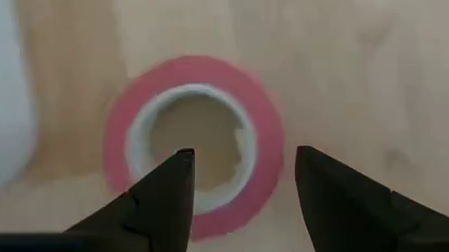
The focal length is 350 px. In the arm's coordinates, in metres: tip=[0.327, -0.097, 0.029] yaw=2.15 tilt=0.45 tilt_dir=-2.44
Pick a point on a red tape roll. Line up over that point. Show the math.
Red tape roll: at (188, 70)
Going straight down, the gripper lands at: (242, 160)
Offset right in the picture ≈ -0.018 m
Offset up in the picture ≈ 0.030 m
Picture right, in the arm's axes = (cos(yaw), sin(yaw)) = (cos(2.15), sin(2.15)) = (-0.547, 0.837)
Picture up, in the arm's axes = (-sin(yaw), cos(yaw)) = (-0.837, -0.547)
Move = offset right × picture right + offset up × picture up = -0.018 × (-0.547, 0.837) + 0.030 × (-0.837, -0.547) = (-0.015, -0.031) m
Goal = tip + move = (0.327, -0.097) + (-0.015, -0.031) = (0.312, -0.128) m
Distance to move = √((-0.015)² + (-0.031)²) = 0.034 m
Already lined up (within 0.02 m)? 0.034 ≥ 0.02, so no
